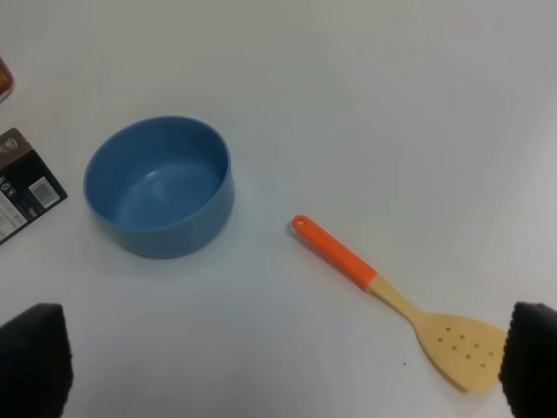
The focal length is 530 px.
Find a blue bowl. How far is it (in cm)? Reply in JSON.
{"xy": [159, 185], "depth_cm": 46.6}
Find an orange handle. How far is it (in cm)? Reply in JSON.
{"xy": [337, 252], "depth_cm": 39.8}
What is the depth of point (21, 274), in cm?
42.8
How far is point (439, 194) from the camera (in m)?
0.443
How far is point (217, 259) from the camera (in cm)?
42.2
